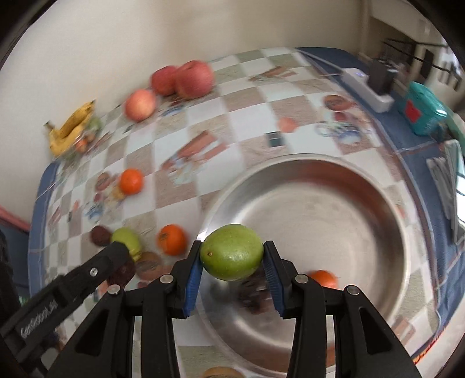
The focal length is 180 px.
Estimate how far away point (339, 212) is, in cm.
17.3
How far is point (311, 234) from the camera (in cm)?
17.5
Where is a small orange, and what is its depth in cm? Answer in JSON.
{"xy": [171, 239], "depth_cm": 17.6}
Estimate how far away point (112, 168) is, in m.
0.280
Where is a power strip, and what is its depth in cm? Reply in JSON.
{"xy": [354, 78], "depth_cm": 21.8}
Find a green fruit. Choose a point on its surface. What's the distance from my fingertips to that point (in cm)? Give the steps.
Where the fingertips would meet: at (233, 249), depth ~ 12.9 cm
Green fruit: at (231, 252), depth ~ 8.6 cm
Ahead = object depth - fingertip depth = 8.6 - 12.9 = -4.3 cm
Right of the fingertips ~ -0.1 cm
Down from the fingertips ~ -1.0 cm
Straight-line distance = sqrt(ahead**2 + right**2 + down**2) = sqrt((-4.3)**2 + (-0.1)**2 + (-1.0)**2) = 4.4 cm
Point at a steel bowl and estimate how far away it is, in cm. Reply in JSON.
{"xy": [327, 215], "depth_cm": 17.6}
